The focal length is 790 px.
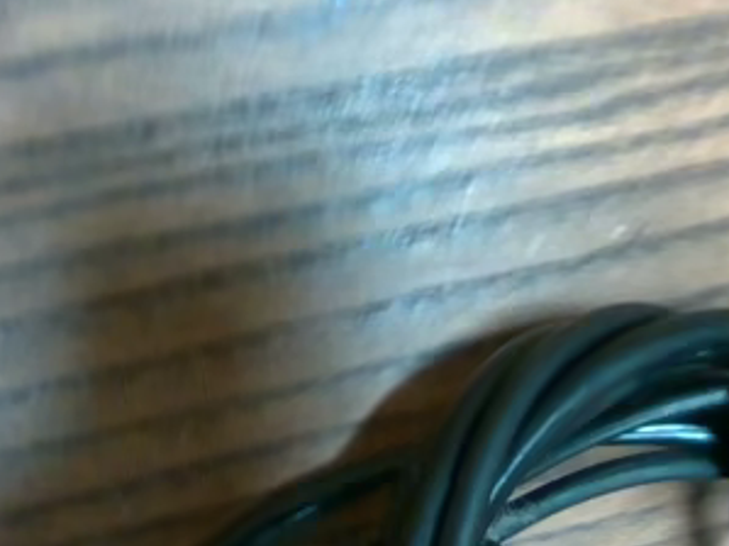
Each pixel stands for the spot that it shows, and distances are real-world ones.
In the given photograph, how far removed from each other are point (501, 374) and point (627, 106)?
0.05m

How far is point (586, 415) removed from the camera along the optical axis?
0.10m

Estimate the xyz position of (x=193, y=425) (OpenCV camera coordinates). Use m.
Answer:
(-0.023, 0.021, 0.109)

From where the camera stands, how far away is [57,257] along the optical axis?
0.11 meters

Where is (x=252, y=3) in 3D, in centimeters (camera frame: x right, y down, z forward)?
(-1.5, -3.6, 11.0)

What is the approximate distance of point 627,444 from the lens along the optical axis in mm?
108

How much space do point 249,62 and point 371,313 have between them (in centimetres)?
3.8

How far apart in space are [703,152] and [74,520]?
105 mm

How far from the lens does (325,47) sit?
0.11 m

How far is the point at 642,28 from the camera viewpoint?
11.8cm

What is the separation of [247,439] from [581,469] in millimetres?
48

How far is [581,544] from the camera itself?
0.12 m

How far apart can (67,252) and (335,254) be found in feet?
0.11

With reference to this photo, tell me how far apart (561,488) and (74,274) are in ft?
0.24

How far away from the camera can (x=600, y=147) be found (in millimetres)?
117

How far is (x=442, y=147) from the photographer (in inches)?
4.48

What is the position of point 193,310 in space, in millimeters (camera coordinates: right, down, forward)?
(-23, 5, 109)

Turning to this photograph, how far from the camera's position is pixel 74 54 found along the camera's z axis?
0.11m
